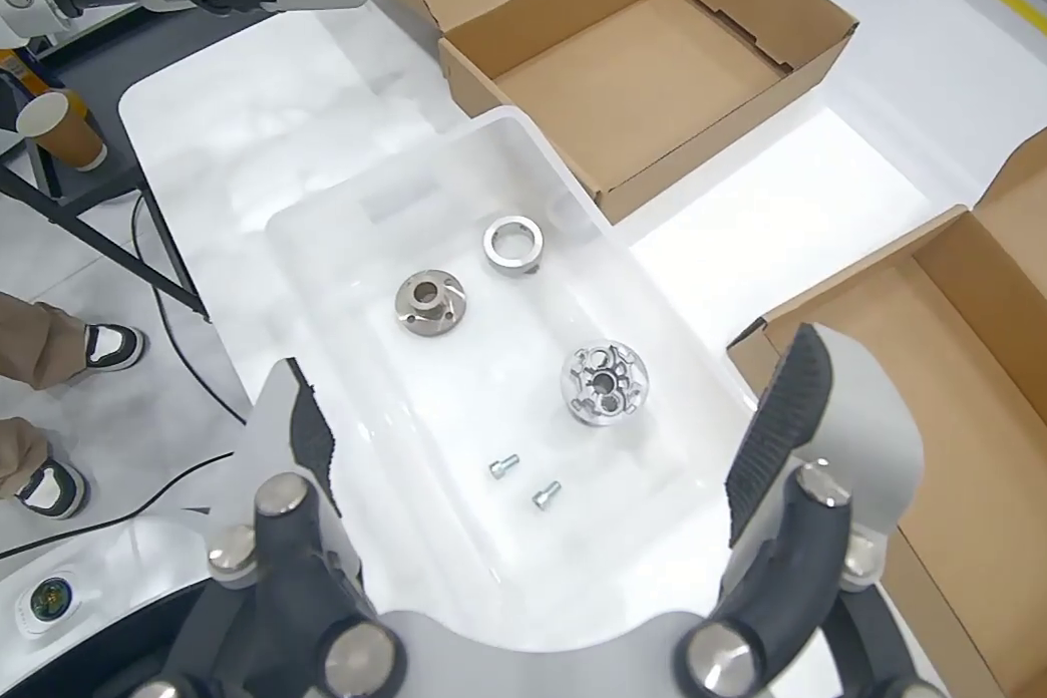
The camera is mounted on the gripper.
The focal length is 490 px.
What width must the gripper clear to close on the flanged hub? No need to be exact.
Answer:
5 cm
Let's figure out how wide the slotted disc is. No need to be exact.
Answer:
6 cm
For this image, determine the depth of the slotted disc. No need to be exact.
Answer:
33 cm
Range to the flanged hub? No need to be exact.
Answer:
37 cm
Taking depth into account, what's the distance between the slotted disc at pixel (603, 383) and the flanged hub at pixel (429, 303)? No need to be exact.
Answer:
14 cm
